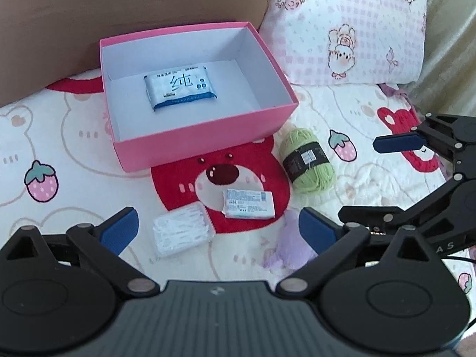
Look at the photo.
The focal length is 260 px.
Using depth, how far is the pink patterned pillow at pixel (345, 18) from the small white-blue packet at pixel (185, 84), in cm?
41.1 cm

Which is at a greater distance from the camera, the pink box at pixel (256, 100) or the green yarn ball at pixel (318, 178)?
The pink box

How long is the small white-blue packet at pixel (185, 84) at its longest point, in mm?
117 mm

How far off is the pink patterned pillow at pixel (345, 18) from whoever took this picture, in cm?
50.2 cm

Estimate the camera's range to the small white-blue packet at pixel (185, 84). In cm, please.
46.5 cm

